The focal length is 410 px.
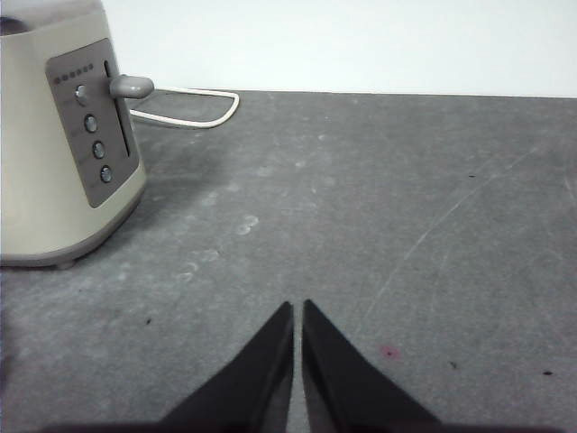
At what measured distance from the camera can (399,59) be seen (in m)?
0.67

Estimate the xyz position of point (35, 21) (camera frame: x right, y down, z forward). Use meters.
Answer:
(-0.159, -0.119, 0.248)

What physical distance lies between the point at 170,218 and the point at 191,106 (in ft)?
1.08

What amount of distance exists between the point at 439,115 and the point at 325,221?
0.33 metres

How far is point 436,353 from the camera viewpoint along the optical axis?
10.03 inches

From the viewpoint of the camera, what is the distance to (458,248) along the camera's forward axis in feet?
1.12

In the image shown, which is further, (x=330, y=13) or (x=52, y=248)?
(x=330, y=13)

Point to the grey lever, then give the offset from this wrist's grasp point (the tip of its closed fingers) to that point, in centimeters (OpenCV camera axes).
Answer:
(131,87), offset (-12.9, -12.9, 19.5)

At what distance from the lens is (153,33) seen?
707 millimetres

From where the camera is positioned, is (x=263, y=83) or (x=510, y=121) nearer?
(x=510, y=121)

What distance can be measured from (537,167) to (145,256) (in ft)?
1.40

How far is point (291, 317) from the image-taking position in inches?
4.48

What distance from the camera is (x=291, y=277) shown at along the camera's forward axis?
0.32 meters

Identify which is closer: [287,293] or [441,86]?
[287,293]

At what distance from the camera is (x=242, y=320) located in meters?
0.28

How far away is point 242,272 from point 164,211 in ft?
0.41

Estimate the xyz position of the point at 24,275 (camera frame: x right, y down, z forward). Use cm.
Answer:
(-21.1, 4.7, 31.8)

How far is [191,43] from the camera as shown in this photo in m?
0.71
